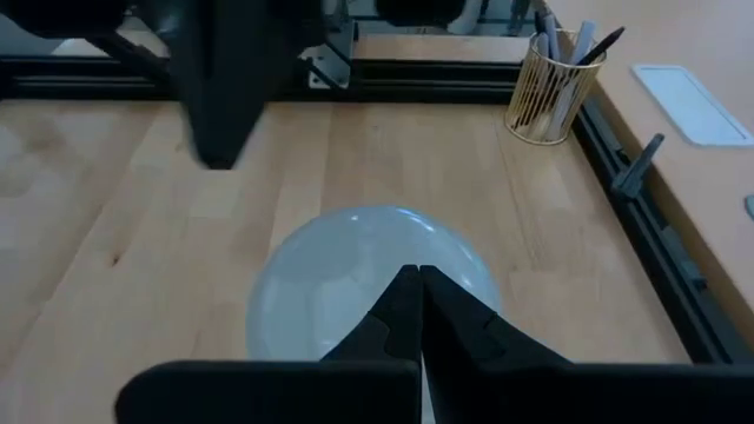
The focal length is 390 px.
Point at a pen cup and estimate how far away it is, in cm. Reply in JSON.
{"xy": [554, 86], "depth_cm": 41.2}
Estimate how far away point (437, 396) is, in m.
0.08
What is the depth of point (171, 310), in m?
0.31
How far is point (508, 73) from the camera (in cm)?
51.5
